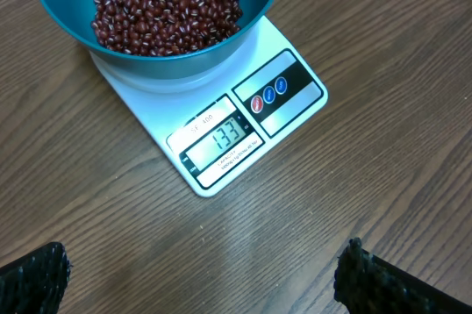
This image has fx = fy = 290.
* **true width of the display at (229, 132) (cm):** 2.1
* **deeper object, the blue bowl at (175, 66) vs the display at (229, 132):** display
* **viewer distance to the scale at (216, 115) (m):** 0.247
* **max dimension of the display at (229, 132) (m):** 0.051
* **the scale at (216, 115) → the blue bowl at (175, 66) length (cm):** 7.4
